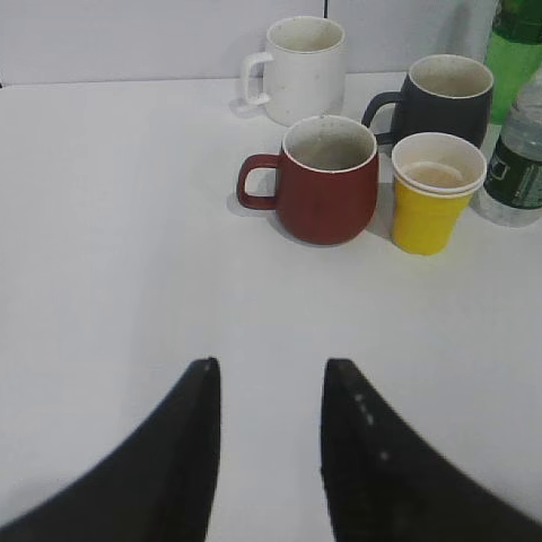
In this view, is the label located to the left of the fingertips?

nope

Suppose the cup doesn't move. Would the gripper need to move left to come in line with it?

nope

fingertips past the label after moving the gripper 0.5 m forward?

yep

